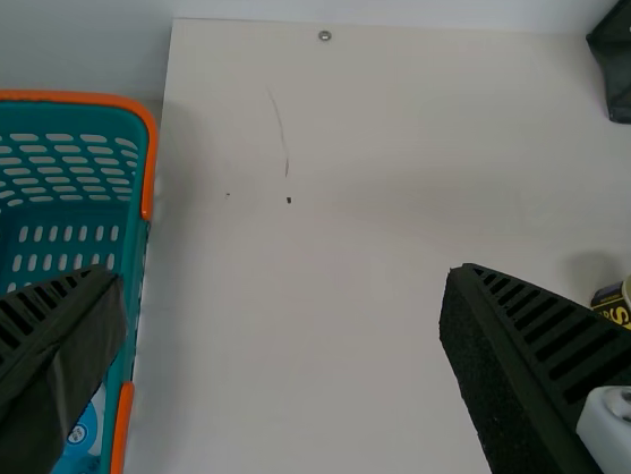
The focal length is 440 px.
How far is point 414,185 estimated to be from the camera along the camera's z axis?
44.0 centimetres

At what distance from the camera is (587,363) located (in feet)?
0.25

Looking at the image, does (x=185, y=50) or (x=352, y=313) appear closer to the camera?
(x=352, y=313)

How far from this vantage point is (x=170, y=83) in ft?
1.53

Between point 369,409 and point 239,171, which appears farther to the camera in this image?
point 239,171

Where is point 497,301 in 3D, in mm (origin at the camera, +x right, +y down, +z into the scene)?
(40, 14, 96)

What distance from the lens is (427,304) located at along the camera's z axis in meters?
0.40

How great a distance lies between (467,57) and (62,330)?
0.53 meters

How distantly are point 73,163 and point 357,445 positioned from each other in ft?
1.32

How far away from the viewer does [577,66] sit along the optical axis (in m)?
0.51

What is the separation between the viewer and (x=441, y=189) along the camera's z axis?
0.44 metres

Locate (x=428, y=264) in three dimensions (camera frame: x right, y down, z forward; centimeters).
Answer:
(10.5, 2.6, 41.1)

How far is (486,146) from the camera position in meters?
0.46

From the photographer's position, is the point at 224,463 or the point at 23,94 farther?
the point at 23,94

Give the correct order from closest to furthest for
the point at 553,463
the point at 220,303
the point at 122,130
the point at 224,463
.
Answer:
1. the point at 553,463
2. the point at 224,463
3. the point at 220,303
4. the point at 122,130

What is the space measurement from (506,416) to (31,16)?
0.60 metres

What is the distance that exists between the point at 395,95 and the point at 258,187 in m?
0.18

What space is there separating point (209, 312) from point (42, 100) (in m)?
0.25

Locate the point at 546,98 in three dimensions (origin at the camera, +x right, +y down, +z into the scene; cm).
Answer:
(25.8, -15.5, 49.0)

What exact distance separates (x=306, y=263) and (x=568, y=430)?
340mm

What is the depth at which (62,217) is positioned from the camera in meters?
0.55

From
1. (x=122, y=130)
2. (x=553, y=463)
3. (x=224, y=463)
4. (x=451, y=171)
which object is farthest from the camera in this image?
(x=451, y=171)

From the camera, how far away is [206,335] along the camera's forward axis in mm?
375
